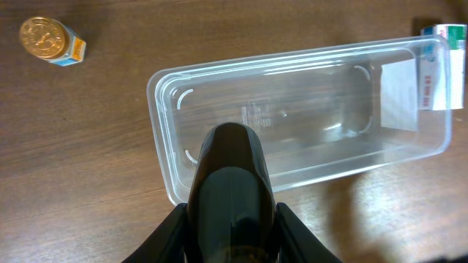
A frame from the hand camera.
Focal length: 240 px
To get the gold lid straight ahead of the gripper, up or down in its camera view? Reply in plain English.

Up, in its own frame.

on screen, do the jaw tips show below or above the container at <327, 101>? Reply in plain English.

In the camera image, the jaw tips are below the container at <327, 101>.

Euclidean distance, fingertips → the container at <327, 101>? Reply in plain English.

The container at <327, 101> is 0.294 meters away.

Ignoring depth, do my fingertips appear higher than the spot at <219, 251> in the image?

Yes.

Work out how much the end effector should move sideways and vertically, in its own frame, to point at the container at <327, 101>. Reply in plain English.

It's 0.134 meters right and 0.040 meters down.

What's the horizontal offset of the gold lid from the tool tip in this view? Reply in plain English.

Something like 0.185 meters left.

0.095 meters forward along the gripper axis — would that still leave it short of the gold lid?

Yes

